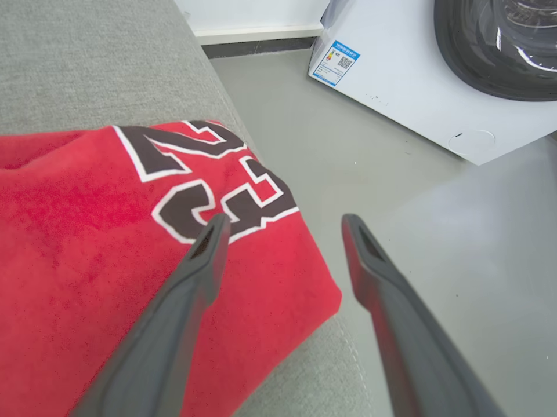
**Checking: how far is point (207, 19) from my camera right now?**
53.1 centimetres

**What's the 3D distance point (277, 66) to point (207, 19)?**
20.4 centimetres

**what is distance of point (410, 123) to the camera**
76.4 centimetres

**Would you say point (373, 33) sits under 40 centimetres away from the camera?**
No

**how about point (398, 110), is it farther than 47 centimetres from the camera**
Yes

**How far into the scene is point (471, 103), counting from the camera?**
65.8 centimetres

